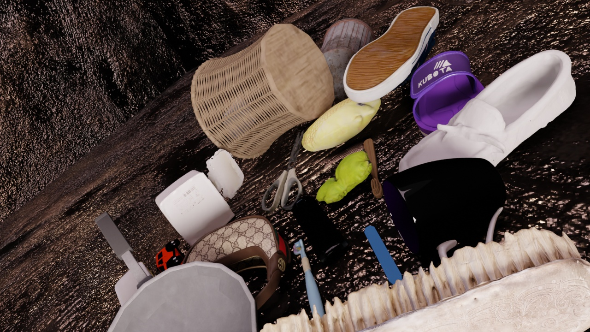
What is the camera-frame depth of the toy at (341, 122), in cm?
76.8
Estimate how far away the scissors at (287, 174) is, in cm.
72.2
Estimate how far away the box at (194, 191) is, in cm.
75.7
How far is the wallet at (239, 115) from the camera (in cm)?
112.7
